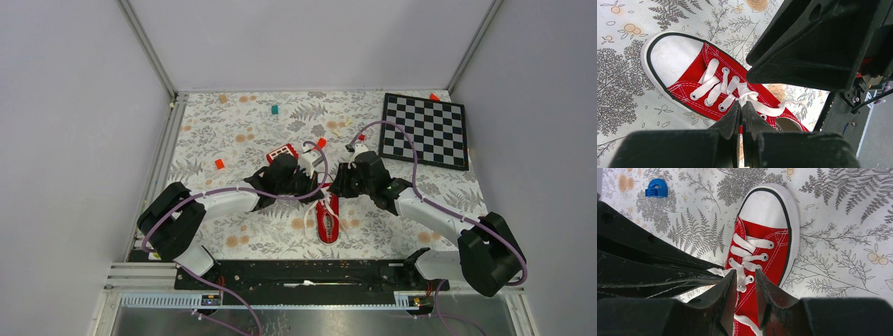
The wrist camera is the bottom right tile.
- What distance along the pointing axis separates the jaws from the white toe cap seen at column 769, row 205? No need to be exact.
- Roughly 0.07 meters ahead of the tips.
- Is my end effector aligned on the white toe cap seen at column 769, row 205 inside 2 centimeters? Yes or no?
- no
